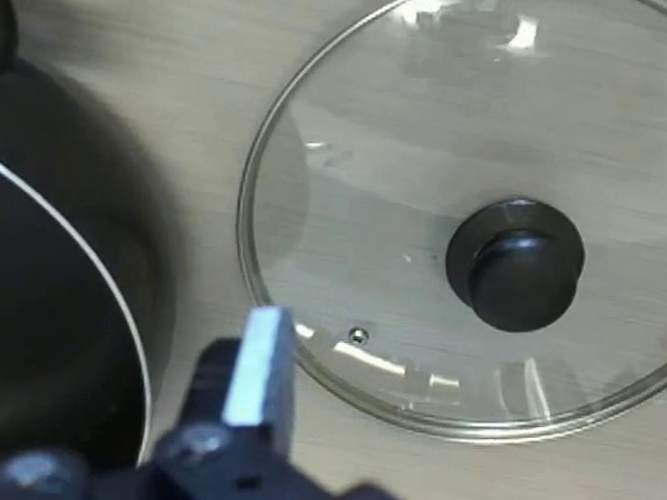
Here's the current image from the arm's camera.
- What is the distance between the camera and the point at (x=345, y=447), in mm? Answer in a sentence.
- The point at (x=345, y=447) sits 516 mm from the camera.
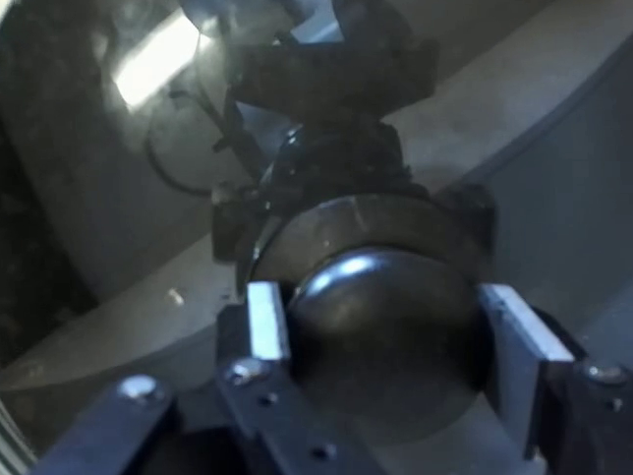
- What is the distance between the camera and the point at (x=292, y=328), in mm? Answer in a sentence.
- The point at (x=292, y=328) sits 157 mm from the camera.
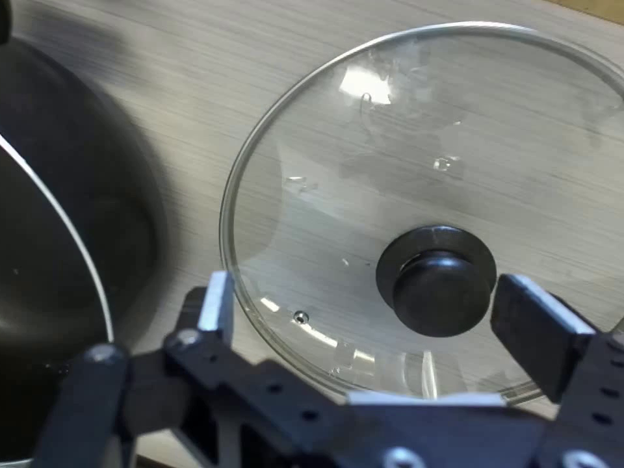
- What is the distance between the camera and the point at (x=559, y=431), in mm? Answer in a sentence.
- The point at (x=559, y=431) sits 82 mm from the camera.
